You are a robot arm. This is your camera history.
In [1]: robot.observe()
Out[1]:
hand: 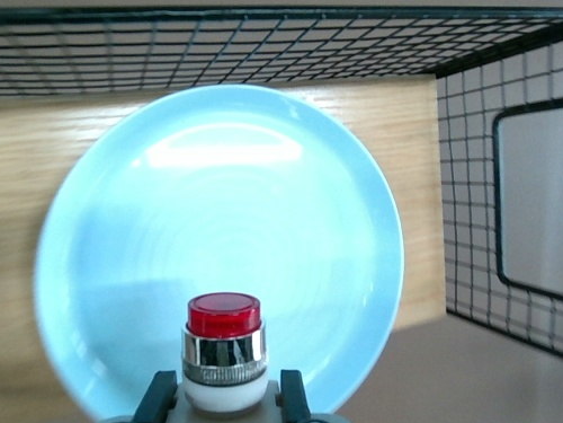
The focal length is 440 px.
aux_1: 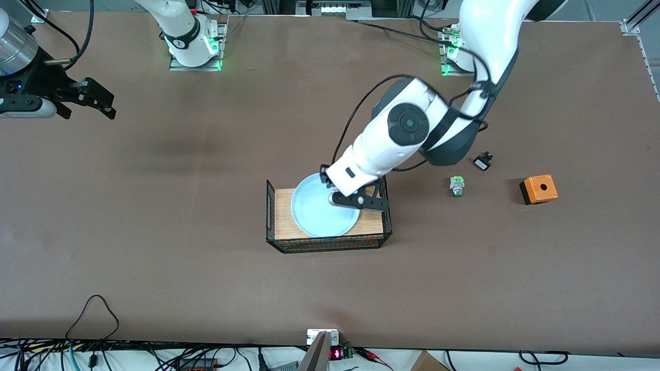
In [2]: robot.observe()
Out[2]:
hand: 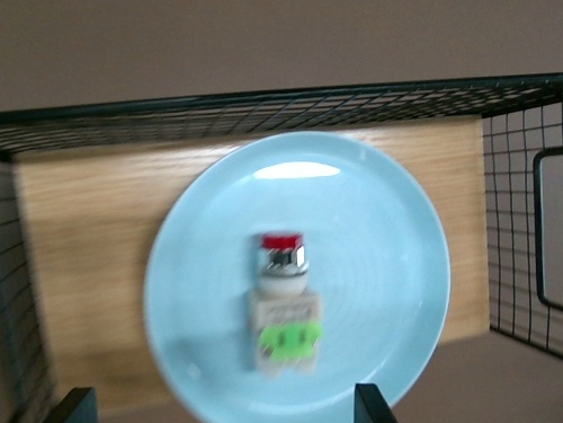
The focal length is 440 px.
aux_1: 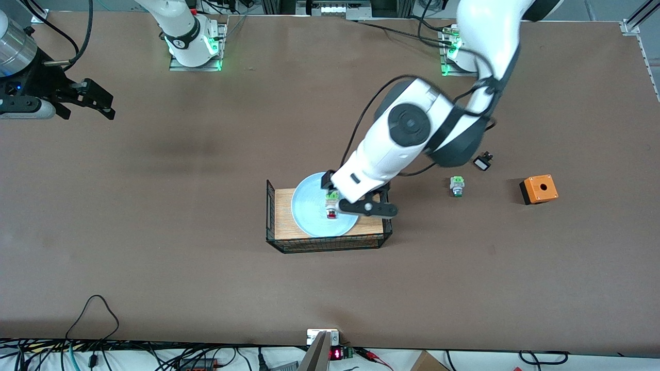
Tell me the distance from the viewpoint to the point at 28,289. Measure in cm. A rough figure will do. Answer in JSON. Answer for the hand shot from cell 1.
{"result_cm": 22}
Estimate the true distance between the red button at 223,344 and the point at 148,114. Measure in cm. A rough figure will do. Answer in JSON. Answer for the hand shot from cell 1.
{"result_cm": 12}
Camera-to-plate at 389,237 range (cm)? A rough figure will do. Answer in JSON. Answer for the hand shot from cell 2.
{"result_cm": 30}
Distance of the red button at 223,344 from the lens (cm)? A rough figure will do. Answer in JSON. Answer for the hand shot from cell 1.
{"result_cm": 13}
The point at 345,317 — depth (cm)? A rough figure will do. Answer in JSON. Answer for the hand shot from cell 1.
{"result_cm": 26}
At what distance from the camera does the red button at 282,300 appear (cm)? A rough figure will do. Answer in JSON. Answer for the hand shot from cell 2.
{"result_cm": 26}
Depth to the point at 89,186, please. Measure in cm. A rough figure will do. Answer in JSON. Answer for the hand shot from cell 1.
{"result_cm": 20}
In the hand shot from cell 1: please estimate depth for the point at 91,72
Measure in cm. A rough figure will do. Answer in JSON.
{"result_cm": 18}
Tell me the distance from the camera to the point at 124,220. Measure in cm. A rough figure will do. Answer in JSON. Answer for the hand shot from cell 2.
{"result_cm": 27}
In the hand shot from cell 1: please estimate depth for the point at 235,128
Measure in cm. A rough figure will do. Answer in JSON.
{"result_cm": 23}
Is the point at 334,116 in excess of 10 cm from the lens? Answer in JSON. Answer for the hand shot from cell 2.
{"result": true}
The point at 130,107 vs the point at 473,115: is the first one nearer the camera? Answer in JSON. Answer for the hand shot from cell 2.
{"result": true}
